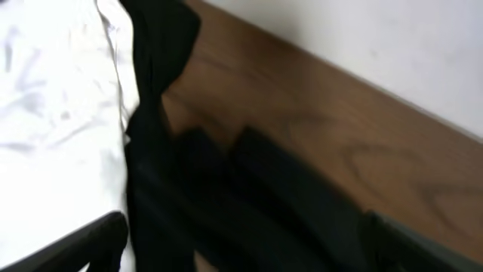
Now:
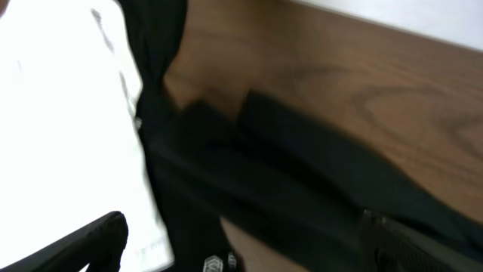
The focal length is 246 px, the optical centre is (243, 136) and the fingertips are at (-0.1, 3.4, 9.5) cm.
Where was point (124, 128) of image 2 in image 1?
[110, 142]
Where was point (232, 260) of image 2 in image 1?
out of view
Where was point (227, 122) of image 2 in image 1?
[220, 156]
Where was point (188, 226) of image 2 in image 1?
[159, 258]
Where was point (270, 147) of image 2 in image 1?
[259, 187]
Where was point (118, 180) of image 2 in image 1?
[91, 196]
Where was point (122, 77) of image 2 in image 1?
[119, 88]
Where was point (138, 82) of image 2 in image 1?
[135, 95]
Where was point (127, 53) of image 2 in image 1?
[129, 66]
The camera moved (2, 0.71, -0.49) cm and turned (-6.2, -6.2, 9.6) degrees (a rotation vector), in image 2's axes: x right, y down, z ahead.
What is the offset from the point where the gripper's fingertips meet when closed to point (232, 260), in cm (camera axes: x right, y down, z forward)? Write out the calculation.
Same point in image 1: out of view, so can't triangulate
Depth: about 22.9 cm
Right of the camera = (x - centre x) * depth / focal length = (232 - 243) * 22.9 / 246 = -1.0 cm
Down from the camera = (y - centre y) * depth / focal length = (260 - 136) * 22.9 / 246 = 11.5 cm
From the fingertips = (right, down, depth) - fingertips = (-1.0, 11.5, 22.9) - (-0.1, 3.4, 9.5) = (-0.9, 8.1, 13.4) cm
If I closed now, would that point be between the fingertips? no
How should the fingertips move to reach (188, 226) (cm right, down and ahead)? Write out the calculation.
Same point in image 1: (159, 258)
Lens distortion: small
With the camera's turn undone = (159, 258) rotated by (6.2, 6.2, -9.6) degrees = (208, 233)
Disparity in x = 208 - 188 = 20 px
Pixels from centre = 208 - 243 = -35 px
Depth = (focal length * move right - pixels from centre * move ahead) / disparity = (246 * 2 - (-35) * (-0.49)) / 20 = (492 - 17.15) / 20 = 474.85 / 20 = 23.7 cm
Right of the camera = (x - centre x) * depth / focal length = (188 - 243) * 23.7 / 246 = -5.3 cm
Down from the camera = (y - centre y) * depth / focal length = (226 - 136) * 23.7 / 246 = 8.7 cm
From the fingertips = (right, down, depth) - fingertips = (-5.3, 8.7, 23.7) - (-0.1, 3.4, 9.5) = (-5.2, 5.3, 14.2) cm
If I closed now, would that point be between the fingertips? no
